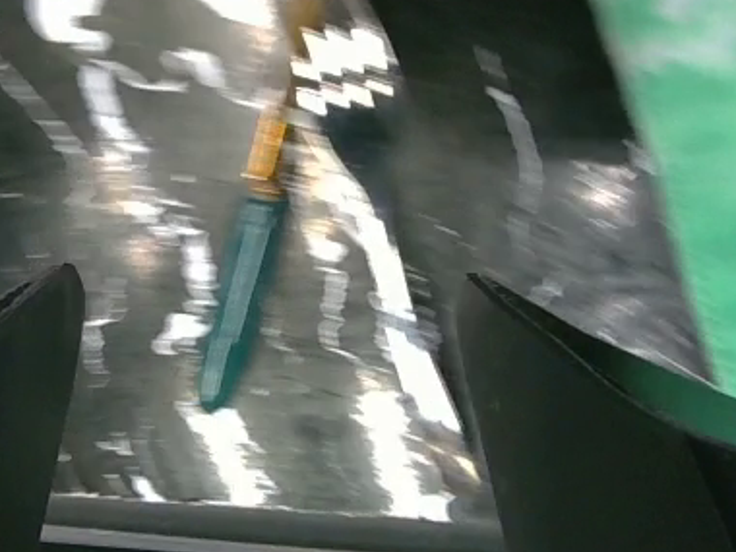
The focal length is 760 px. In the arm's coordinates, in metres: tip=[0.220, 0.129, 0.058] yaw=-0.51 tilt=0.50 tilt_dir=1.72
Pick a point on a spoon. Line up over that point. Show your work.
Spoon: at (268, 159)
Spot straight below the gripper: (330, 181)
Offset right in the image ≈ -0.017 m
Offset up in the image ≈ 0.003 m
Image right, in the arm's axes = (cos(yaw), sin(yaw)) = (cos(-0.51), sin(-0.51)) = (0.873, -0.488)
Image up, in the arm's axes = (-sin(yaw), cos(yaw)) = (0.488, 0.873)
Move = offset right × image right + offset up × image up = -0.017 × (0.873, -0.488) + 0.003 × (0.488, 0.873) = (-0.013, 0.011) m
Target = tip + move = (0.220, 0.129) + (-0.013, 0.011) = (0.207, 0.140) m
Length of the move = √((-0.013)² + 0.011²) = 0.017 m
Lined up before moving (within 0.02 m)? 0.017 < 0.02, so yes
